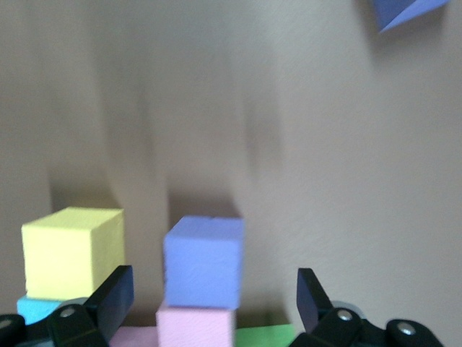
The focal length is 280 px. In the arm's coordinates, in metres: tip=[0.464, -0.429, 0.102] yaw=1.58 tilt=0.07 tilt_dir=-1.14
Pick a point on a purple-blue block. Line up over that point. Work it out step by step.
Purple-blue block: at (203, 246)
Spot straight below the gripper: (224, 250)
Offset right in the image ≈ -0.016 m
Offset up in the image ≈ 0.003 m
Image right, in the arm's axes = (cos(yaw), sin(yaw)) = (cos(1.58), sin(1.58)) = (-0.009, 1.000)
Image up, in the arm's axes = (-sin(yaw), cos(yaw)) = (-1.000, -0.009)
Move = offset right * image right + offset up * image up = -0.016 * (-0.009, 1.000) + 0.003 * (-1.000, -0.009) = (-0.003, -0.016) m
Target = tip + move = (0.464, -0.429) + (-0.003, -0.016) = (0.461, -0.445) m
Length of the move = sqrt((-0.003)^2 + (-0.016)^2) = 0.016 m
Lined up to begin with (within 0.02 m)? 0.016 < 0.02, so yes
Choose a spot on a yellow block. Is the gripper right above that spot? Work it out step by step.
Yellow block: at (73, 246)
Spot straight below the gripper: (224, 250)
Offset right in the image ≈ -0.122 m
Offset up in the image ≈ 0.002 m
Image right, in the arm's axes = (cos(yaw), sin(yaw)) = (cos(1.58), sin(1.58)) = (-0.009, 1.000)
Image up, in the arm's axes = (-sin(yaw), cos(yaw)) = (-1.000, -0.009)
Move = offset right * image right + offset up * image up = -0.122 * (-0.009, 1.000) + 0.002 * (-1.000, -0.009) = (-0.001, -0.122) m
Target = tip + move = (0.464, -0.429) + (-0.001, -0.122) = (0.463, -0.551) m
Length of the move = sqrt((-0.001)^2 + (-0.122)^2) = 0.122 m
Lined up (within 0.02 m)? 0.122 >= 0.02, so no
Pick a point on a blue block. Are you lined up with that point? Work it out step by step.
Blue block: at (34, 310)
Spot straight below the gripper: (224, 250)
Offset right in the image ≈ -0.155 m
Offset up in the image ≈ -0.050 m
Image right, in the arm's axes = (cos(yaw), sin(yaw)) = (cos(1.58), sin(1.58)) = (-0.009, 1.000)
Image up, in the arm's axes = (-sin(yaw), cos(yaw)) = (-1.000, -0.009)
Move = offset right * image right + offset up * image up = -0.155 * (-0.009, 1.000) + (-0.050) * (-1.000, -0.009) = (0.051, -0.155) m
Target = tip + move = (0.464, -0.429) + (0.051, -0.155) = (0.515, -0.584) m
Length of the move = sqrt(0.051^2 + (-0.155)^2) = 0.163 m
Lined up (within 0.02 m)? 0.163 >= 0.02, so no
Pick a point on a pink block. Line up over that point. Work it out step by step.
Pink block: at (191, 327)
Spot straight below the gripper: (224, 250)
Offset right in the image ≈ -0.027 m
Offset up in the image ≈ -0.062 m
Image right, in the arm's axes = (cos(yaw), sin(yaw)) = (cos(1.58), sin(1.58)) = (-0.009, 1.000)
Image up, in the arm's axes = (-sin(yaw), cos(yaw)) = (-1.000, -0.009)
Move = offset right * image right + offset up * image up = -0.027 * (-0.009, 1.000) + (-0.062) * (-1.000, -0.009) = (0.062, -0.026) m
Target = tip + move = (0.464, -0.429) + (0.062, -0.026) = (0.526, -0.455) m
Length of the move = sqrt(0.062^2 + (-0.026)^2) = 0.067 m
Lined up to begin with (within 0.02 m)? 0.067 >= 0.02, so no
